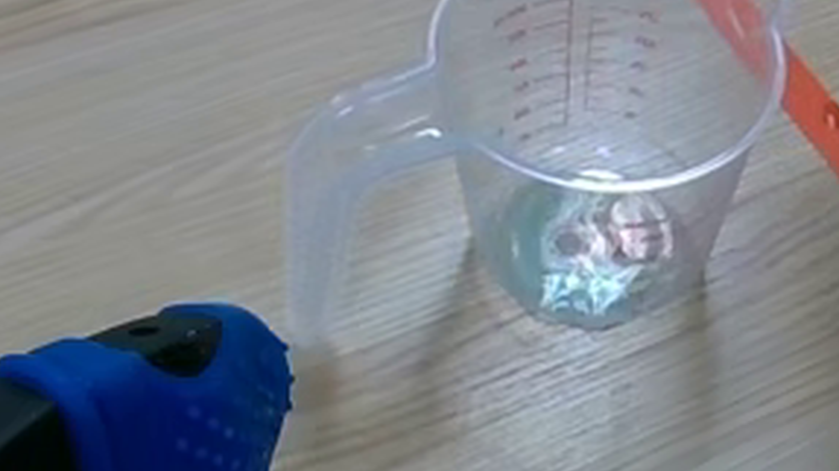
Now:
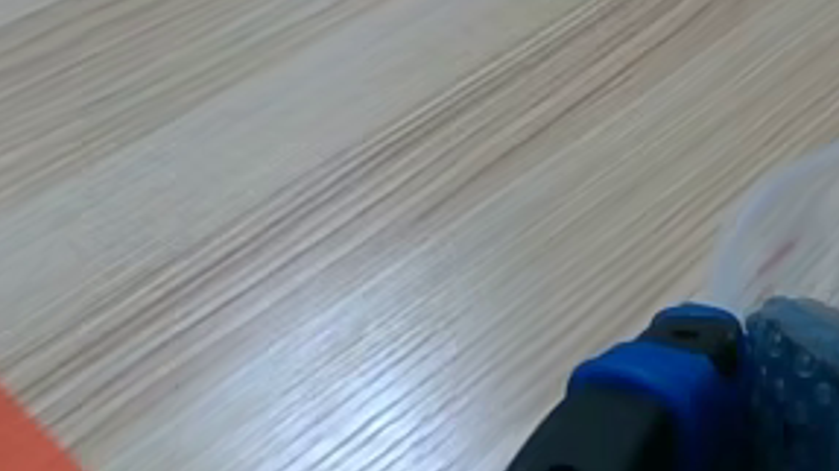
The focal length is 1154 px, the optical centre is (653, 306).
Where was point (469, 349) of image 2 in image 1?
out of view
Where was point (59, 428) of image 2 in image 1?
out of view
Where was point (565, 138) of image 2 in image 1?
out of view
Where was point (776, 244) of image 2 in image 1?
out of view
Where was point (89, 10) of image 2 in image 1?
out of view
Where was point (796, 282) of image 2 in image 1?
out of view
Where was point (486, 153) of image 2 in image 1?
out of view
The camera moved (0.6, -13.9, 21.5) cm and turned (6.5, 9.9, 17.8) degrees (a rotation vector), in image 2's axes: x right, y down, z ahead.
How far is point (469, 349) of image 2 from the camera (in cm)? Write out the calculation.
Same point in image 1: out of view, so can't triangulate
Depth ≈ 29.8 cm
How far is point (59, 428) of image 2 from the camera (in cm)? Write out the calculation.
Same point in image 1: out of view, so can't triangulate
Depth ≈ 27.5 cm
